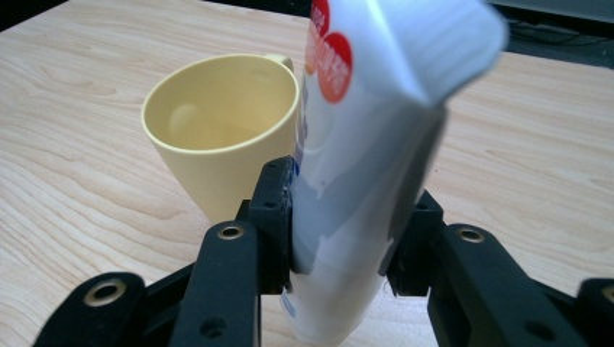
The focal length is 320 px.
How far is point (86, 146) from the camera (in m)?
0.302
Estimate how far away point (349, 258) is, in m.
0.072
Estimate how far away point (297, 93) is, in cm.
16.8
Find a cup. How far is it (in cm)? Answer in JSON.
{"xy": [217, 114], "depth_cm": 21.9}
